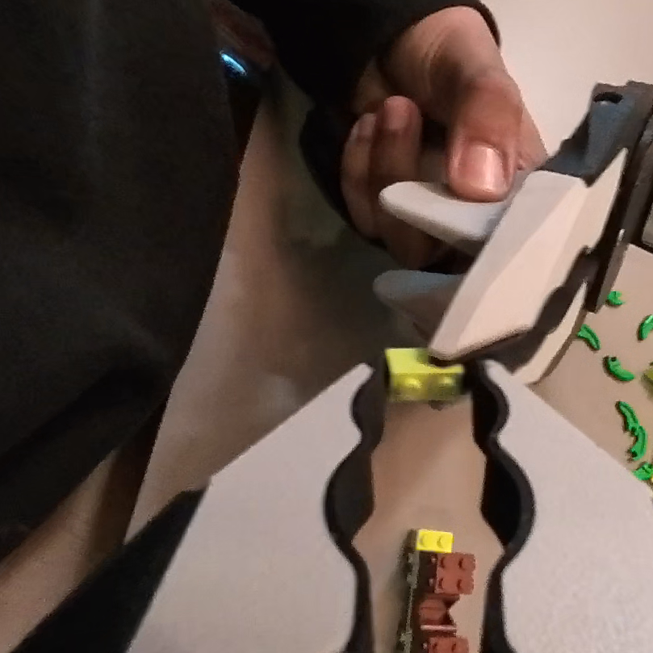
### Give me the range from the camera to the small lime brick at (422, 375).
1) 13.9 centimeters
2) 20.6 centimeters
1)

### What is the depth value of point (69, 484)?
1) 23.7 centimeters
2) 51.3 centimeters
1)

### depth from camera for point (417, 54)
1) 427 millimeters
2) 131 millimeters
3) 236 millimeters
3)

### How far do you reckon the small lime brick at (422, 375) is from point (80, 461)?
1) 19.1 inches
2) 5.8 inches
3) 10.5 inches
2)

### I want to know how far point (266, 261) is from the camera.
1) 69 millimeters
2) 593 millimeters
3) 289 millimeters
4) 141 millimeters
3)

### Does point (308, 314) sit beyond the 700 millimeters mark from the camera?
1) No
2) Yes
1)

